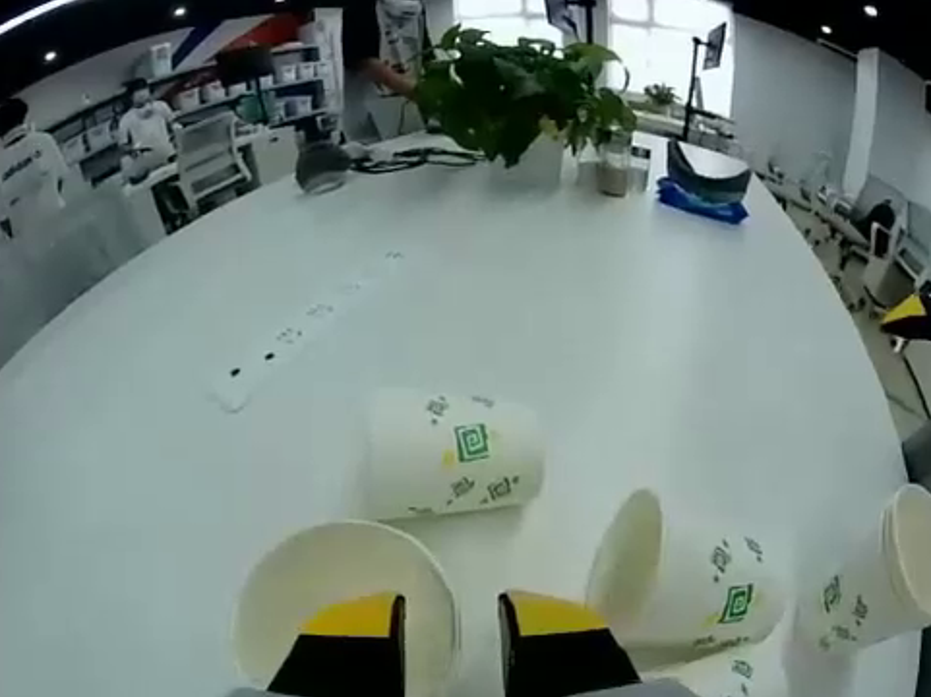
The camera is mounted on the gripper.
Query: Tell me the width of the paper cup at pixel <448, 452> in the real world. Roughly is fine.
Result: roughly 6 cm
Query: Can u tell how long the paper cup at pixel <448, 452> is
Roughly is fine.
Result: roughly 8 cm
